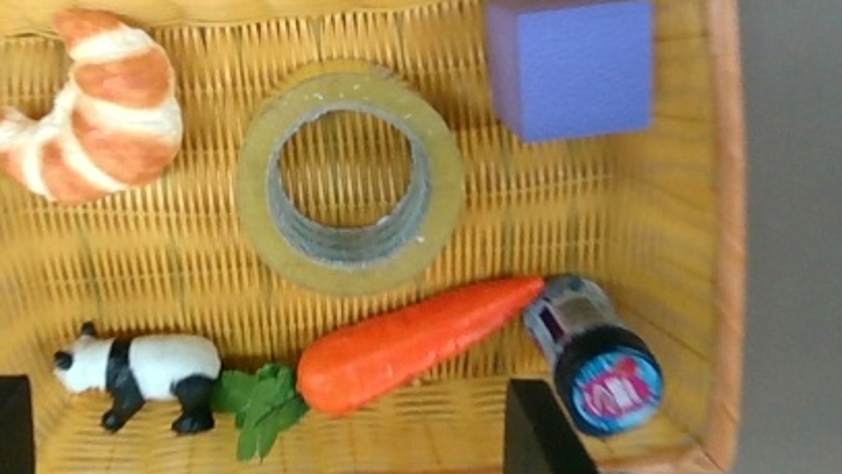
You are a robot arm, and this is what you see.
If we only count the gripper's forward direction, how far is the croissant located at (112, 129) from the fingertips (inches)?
Estimated 8.6 in.
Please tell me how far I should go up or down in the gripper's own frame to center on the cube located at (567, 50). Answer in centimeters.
The up/down offset of the cube located at (567, 50) from the tool axis, in the gripper's own frame, is 7.7 cm up.
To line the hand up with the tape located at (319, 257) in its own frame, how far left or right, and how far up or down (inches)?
Aligning the claw with the tape located at (319, 257) in the end effector's frame takes 0.4 in right and 1.0 in down.
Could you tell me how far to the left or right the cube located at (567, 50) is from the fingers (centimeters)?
Maybe 12.2 cm right.
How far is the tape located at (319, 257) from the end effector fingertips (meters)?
0.238 m.
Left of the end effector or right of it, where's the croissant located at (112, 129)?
Should be left.
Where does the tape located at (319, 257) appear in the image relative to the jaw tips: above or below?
In the image, the tape located at (319, 257) is above the jaw tips.
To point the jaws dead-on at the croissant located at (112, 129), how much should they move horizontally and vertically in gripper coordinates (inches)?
The gripper should go 3.4 in left and 1.6 in up.
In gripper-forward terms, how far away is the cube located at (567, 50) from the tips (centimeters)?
20.4 cm more.
